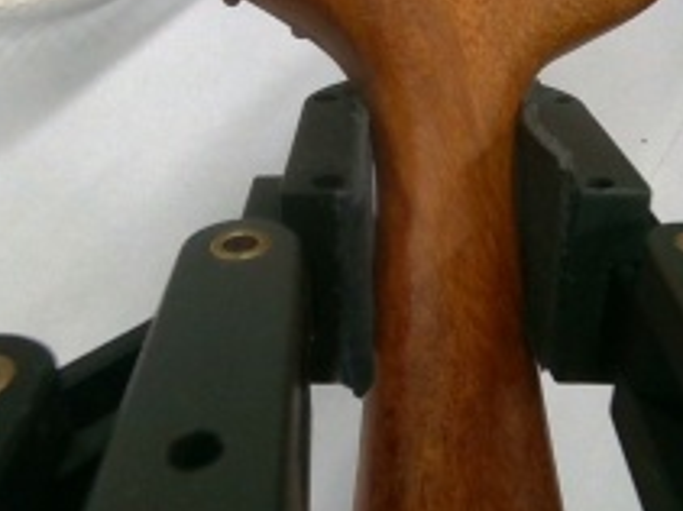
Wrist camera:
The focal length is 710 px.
How far off is pixel [335, 150] from pixel [665, 56]? [cm] A rough figure will do. around 23 centimetres
I'd like to know the distance between pixel [367, 140] and pixel [82, 315]. [cm] A rough figure will do. around 13 centimetres
How far from the camera would you say pixel [461, 299] is? [cm] A rough figure will do. around 9 centimetres
